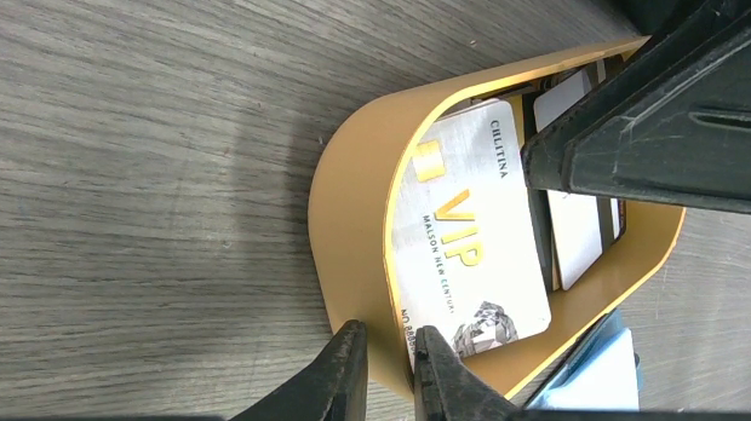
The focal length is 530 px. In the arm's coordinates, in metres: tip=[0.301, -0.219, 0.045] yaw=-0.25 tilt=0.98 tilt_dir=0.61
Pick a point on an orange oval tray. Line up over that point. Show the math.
Orange oval tray: pixel (349, 208)
Going straight down, the gripper lands at: (323, 313)
Gap right in the image ≈ -0.010 m, after correcting for the viewing angle (in raw pixels, the point is right of the landing spot)
Gap up in the image ≈ 0.036 m
Image right, in the arm's axes = (cos(yaw), sin(yaw)) = (cos(-0.25), sin(-0.25)) = (0.969, -0.247)
Image up, in the arm's axes = (-sin(yaw), cos(yaw)) = (0.247, 0.969)
Move = gap right × image right + gap up × image up = -0.010 × (0.969, -0.247) + 0.036 × (0.247, 0.969) = (-0.001, 0.037) m
Target = tip + move = (0.301, -0.219) + (-0.001, 0.037) = (0.300, -0.182) m
Distance to move = √((-0.001)² + 0.037²) = 0.037 m
Lined up to begin with (within 0.02 m)? 0.037 ≥ 0.02, so no
